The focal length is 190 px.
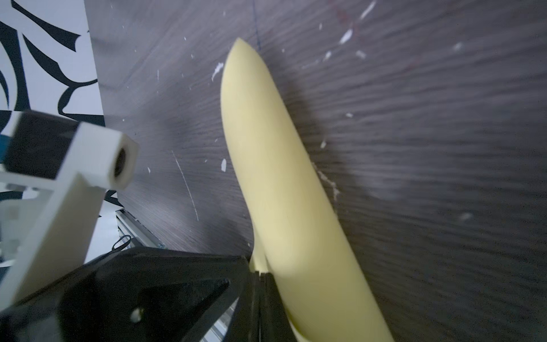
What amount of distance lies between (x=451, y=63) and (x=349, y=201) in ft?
0.164

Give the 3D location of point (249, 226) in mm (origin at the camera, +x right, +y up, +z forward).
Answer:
(-11, -33, 128)

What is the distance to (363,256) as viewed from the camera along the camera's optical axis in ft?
0.255

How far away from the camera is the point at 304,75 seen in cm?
8.4

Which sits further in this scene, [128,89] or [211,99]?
[128,89]

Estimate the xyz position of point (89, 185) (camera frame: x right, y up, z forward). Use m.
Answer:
(-0.090, -0.007, 0.097)

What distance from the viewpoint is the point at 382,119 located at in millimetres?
66

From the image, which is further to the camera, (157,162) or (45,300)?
(157,162)

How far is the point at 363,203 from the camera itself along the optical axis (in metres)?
0.075

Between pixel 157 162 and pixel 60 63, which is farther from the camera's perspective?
pixel 60 63

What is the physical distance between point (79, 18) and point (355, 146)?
0.757 m

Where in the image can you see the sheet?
(281,183)

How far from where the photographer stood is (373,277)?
0.076m

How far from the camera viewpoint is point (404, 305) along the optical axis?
7.0cm

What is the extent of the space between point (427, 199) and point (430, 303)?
34 millimetres

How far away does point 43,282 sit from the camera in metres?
0.084

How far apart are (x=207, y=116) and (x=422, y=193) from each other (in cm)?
13.2

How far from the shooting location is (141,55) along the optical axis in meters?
0.221
